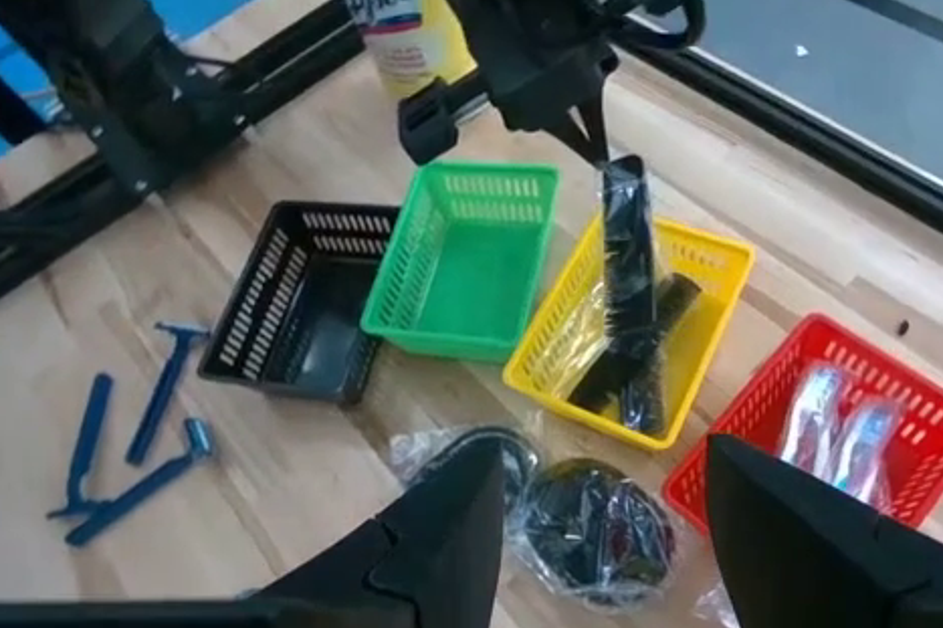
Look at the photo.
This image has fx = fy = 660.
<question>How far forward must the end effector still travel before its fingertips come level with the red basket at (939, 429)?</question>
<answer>9.5 in.</answer>
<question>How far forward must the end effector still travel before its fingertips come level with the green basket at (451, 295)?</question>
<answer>15.7 in.</answer>
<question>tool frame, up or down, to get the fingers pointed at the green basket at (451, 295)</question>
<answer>Down.</answer>
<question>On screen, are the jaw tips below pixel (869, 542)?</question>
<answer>No.</answer>
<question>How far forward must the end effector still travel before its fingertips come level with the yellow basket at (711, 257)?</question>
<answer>13.5 in.</answer>
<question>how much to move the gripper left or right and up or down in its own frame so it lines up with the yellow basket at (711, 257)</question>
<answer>3.9 in right, then 1.7 in down.</answer>
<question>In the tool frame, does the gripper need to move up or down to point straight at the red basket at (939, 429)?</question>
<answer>Down.</answer>
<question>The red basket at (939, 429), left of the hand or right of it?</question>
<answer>Right.</answer>
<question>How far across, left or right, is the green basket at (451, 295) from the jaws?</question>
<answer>3.5 in left.</answer>
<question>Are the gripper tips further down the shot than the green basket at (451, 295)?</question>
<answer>Yes.</answer>
